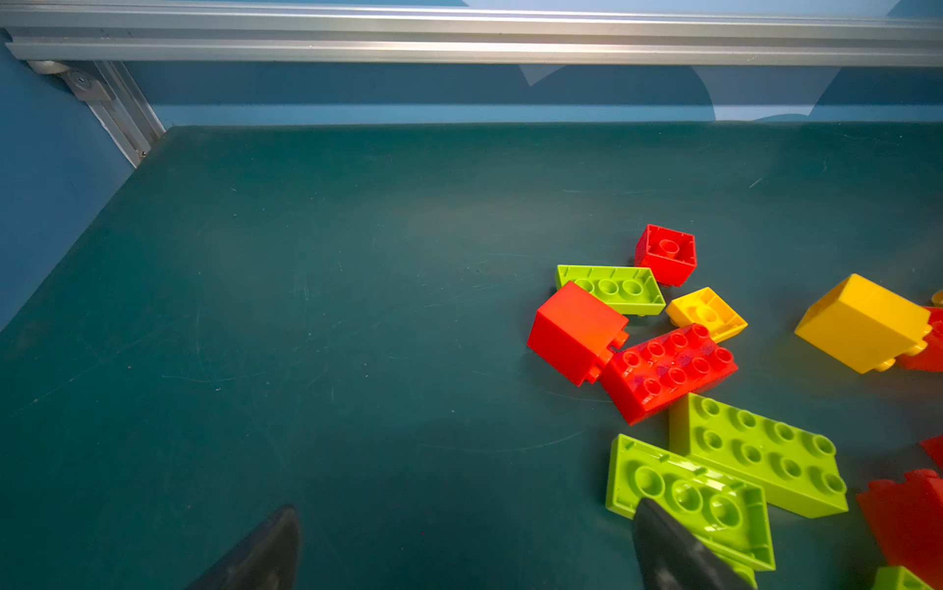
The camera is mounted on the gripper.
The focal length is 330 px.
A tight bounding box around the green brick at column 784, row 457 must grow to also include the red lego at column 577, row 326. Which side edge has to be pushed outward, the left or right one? Left
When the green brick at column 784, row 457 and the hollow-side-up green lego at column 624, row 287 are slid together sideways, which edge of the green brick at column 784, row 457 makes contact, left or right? Left
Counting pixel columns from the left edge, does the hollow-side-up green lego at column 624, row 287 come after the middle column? Yes
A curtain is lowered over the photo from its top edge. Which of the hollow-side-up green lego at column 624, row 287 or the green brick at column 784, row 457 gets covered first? The hollow-side-up green lego
